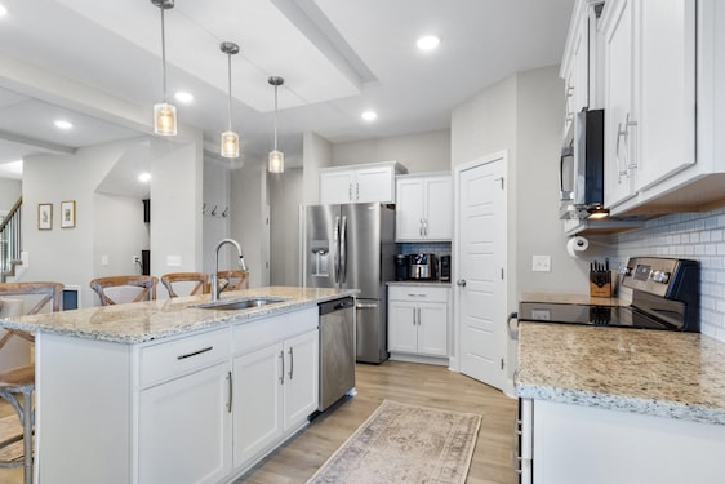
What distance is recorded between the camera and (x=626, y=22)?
1354 millimetres

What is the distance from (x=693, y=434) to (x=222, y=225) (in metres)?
6.48

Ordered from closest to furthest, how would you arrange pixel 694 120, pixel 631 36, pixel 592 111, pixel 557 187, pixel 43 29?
pixel 694 120
pixel 631 36
pixel 592 111
pixel 43 29
pixel 557 187

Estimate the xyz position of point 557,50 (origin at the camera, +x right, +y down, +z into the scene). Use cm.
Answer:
(143, -140, 300)

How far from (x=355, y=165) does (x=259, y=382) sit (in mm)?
3195

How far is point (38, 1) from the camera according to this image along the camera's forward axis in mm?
2241

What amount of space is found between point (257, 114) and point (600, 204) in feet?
11.5

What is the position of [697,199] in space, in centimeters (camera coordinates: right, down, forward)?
(102, -13, 125)

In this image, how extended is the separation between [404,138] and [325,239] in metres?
1.70

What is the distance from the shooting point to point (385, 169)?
15.2 feet

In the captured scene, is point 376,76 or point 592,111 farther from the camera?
point 376,76

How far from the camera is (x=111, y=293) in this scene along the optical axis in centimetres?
257

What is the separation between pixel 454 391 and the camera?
11.3ft

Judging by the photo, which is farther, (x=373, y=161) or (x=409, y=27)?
(x=373, y=161)

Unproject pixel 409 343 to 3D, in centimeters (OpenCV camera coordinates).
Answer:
(51, 112, 435)

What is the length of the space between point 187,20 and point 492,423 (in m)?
3.26

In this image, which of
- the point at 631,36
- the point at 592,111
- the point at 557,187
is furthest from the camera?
the point at 557,187

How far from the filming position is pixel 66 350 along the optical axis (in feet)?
5.06

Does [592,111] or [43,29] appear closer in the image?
[592,111]

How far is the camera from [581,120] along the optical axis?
1651mm

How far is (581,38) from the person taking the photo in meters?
1.92

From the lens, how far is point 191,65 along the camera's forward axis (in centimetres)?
292

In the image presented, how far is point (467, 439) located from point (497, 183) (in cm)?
211
